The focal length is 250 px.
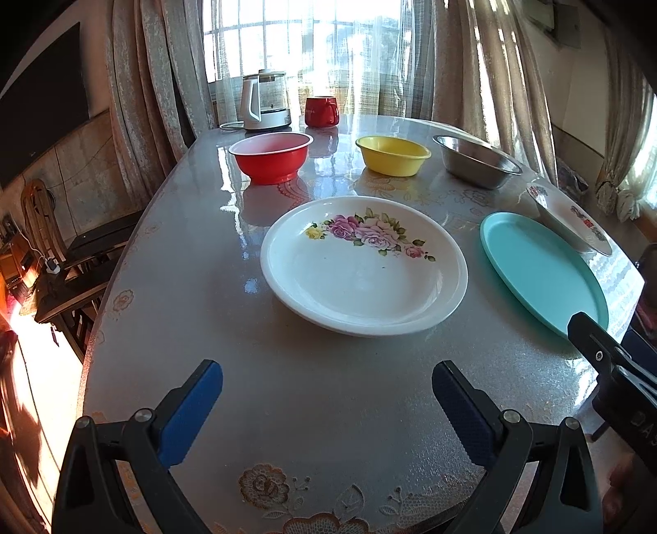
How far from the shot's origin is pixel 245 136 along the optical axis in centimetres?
52.8

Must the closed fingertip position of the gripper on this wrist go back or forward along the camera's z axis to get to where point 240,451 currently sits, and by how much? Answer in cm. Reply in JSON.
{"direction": "back", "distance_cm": 2.1}

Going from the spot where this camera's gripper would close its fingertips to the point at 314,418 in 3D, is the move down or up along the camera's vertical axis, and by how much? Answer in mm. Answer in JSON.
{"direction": "down", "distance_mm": 38}

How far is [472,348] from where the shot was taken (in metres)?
0.151

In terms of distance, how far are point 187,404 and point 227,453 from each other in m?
0.060

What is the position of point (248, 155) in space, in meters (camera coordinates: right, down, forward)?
(-0.094, -0.157, 0.264)

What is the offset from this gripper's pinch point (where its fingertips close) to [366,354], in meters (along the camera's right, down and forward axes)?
(0.025, 0.007, 0.021)

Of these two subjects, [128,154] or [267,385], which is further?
[128,154]

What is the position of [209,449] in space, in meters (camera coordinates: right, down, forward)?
(-0.065, 0.091, 0.108)

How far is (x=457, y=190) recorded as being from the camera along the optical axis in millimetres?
325

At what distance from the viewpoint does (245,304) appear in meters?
0.178

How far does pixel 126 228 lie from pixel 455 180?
130.1cm

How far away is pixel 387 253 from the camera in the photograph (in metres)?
0.207

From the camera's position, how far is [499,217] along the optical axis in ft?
0.827

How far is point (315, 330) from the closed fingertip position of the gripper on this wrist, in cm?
3.4

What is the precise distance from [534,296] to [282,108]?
68.6 centimetres

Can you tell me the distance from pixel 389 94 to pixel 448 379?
4.224 feet

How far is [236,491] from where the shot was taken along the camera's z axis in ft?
0.304

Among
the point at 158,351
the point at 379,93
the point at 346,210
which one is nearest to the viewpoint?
the point at 158,351

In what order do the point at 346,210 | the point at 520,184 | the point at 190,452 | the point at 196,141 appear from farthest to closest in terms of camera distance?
the point at 196,141
the point at 520,184
the point at 346,210
the point at 190,452

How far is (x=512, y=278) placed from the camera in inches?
7.56

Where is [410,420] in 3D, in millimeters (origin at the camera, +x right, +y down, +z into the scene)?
(47, 75, 122)

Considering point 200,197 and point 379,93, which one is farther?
point 379,93

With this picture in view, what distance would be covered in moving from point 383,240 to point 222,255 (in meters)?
0.146

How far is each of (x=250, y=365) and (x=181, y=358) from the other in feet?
0.169

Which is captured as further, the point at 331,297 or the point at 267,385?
the point at 331,297

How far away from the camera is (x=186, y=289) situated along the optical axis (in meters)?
0.188
